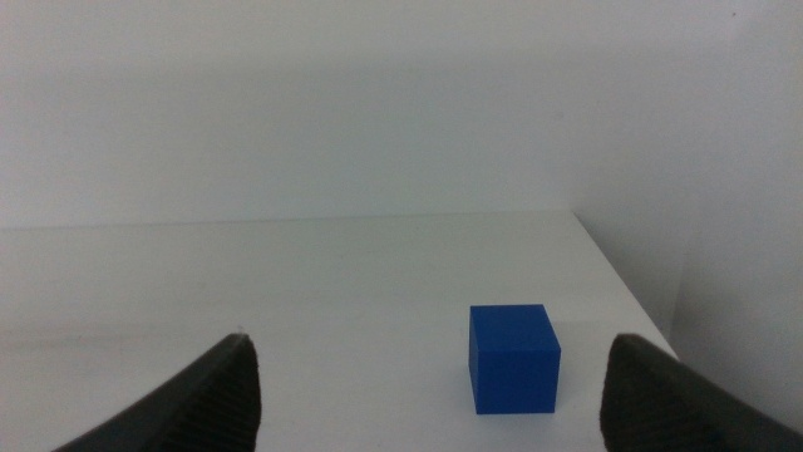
At what distance from the camera does the blue cube located at <513, 358> appear? It's roughly 33.9 centimetres from the lens.
What's the horizontal offset of the blue cube located at <513, 358> from the tool tip in this view? Roughly 6.1 centimetres right.
